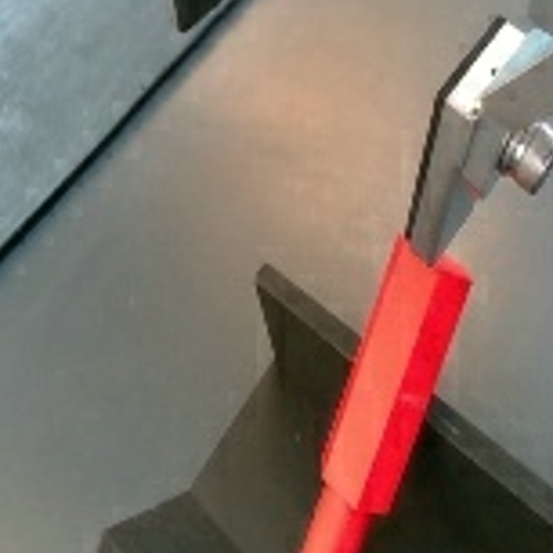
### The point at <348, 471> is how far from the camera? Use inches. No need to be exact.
6 inches

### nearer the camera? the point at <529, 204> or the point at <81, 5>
The point at <529, 204>

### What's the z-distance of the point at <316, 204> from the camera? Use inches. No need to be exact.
11 inches

